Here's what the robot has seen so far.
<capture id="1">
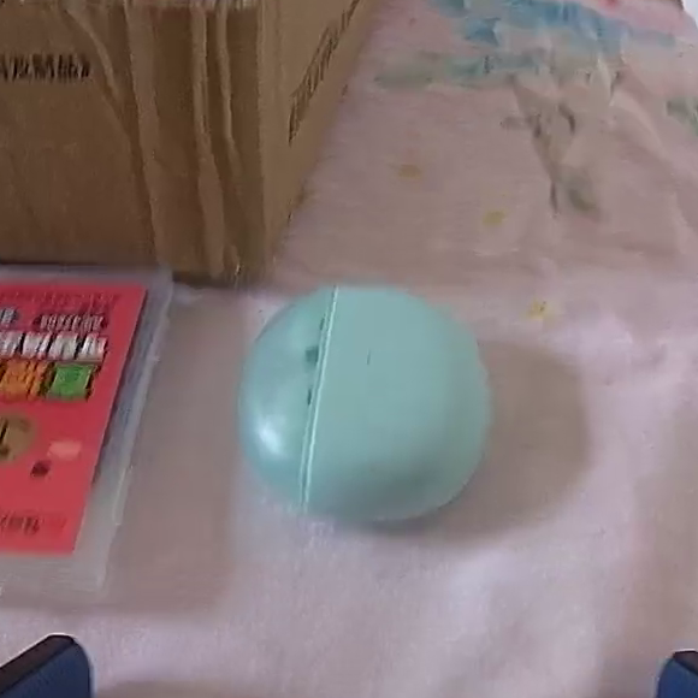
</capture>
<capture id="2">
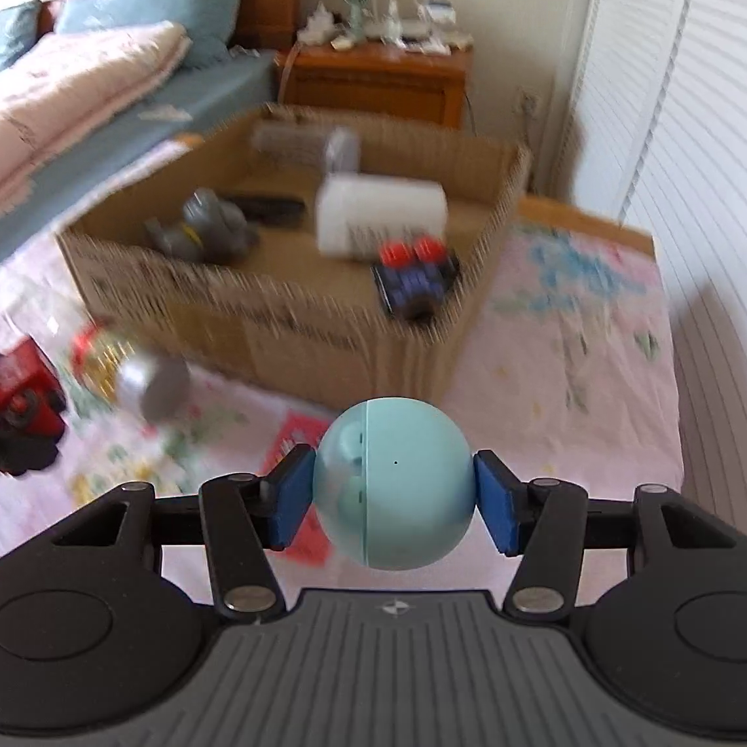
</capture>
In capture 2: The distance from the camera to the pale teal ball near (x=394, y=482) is 120 mm.
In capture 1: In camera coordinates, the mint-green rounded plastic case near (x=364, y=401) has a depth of 172 mm.
